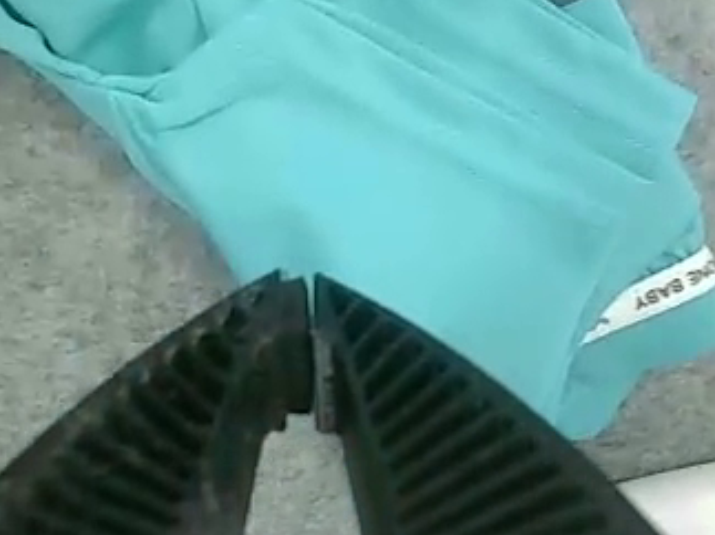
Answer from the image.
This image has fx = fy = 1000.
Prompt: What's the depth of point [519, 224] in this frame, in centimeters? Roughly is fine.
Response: 25cm

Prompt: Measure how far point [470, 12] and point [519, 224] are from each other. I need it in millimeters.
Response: 55mm

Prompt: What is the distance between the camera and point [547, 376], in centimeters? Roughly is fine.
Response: 26cm

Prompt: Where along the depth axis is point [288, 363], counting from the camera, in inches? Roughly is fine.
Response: 5in

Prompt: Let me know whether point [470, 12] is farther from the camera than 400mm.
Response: Nope

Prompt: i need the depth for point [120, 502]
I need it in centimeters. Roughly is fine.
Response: 10cm

